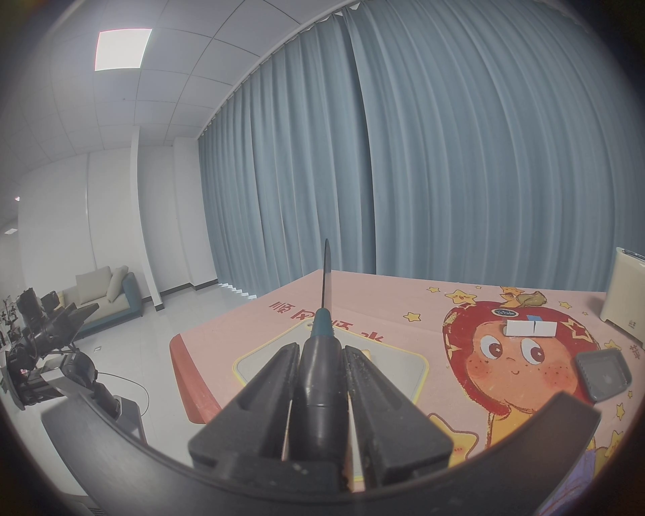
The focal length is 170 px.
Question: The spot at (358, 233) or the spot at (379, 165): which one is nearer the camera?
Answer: spot at (379, 165)

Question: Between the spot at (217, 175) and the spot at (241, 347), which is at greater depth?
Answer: spot at (217, 175)

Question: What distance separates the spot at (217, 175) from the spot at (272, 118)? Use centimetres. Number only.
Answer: 142.0

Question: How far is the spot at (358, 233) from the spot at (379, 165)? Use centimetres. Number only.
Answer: 44.0

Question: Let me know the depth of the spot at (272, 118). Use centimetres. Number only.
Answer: 131.8

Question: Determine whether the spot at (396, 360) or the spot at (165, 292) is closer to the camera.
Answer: spot at (396, 360)

